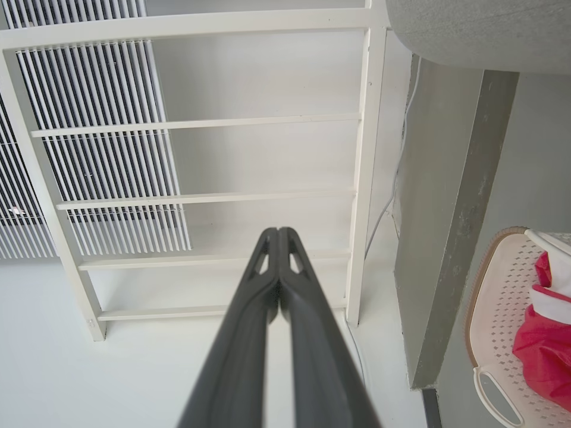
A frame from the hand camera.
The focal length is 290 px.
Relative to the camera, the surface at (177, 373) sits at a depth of 90.9 cm.
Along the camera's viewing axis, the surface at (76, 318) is 95.5 cm out.
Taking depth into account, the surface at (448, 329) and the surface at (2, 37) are 129.5 cm apart.
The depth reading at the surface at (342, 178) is 102.3 cm.
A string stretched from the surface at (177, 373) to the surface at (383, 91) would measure 108.9 cm.
